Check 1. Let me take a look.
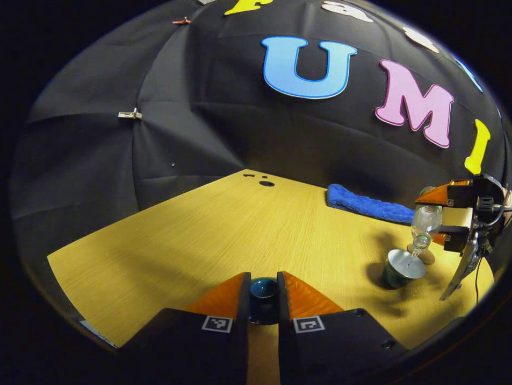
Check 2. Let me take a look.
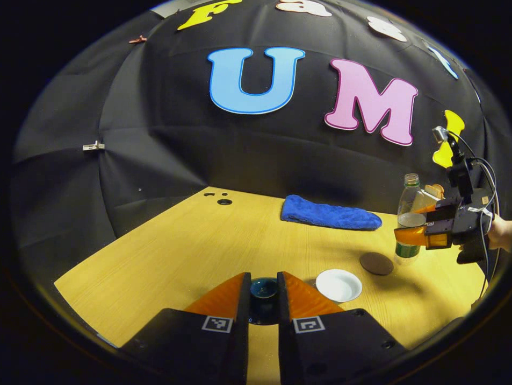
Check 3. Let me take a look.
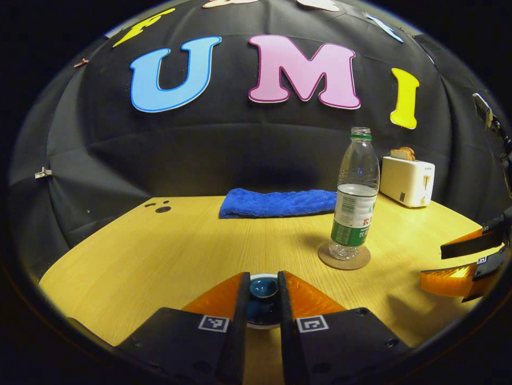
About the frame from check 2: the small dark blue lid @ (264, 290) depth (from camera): 4 in
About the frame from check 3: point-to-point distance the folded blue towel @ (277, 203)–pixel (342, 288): 13 in
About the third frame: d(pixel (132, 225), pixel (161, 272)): 10 in
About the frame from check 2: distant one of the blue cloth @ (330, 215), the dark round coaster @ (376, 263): the blue cloth
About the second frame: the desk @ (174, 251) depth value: 12 in
